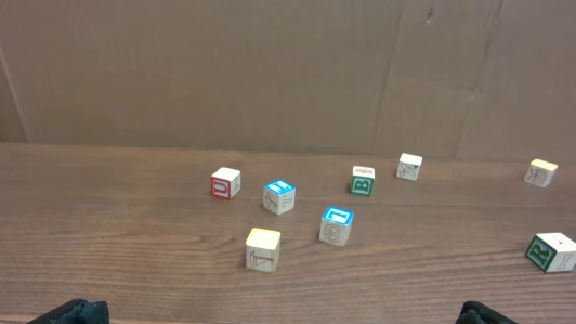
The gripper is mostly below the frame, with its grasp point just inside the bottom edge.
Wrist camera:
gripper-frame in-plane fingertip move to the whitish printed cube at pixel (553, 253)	right: 29 centimetres, down: 14 centimetres
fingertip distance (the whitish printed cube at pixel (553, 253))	40 centimetres
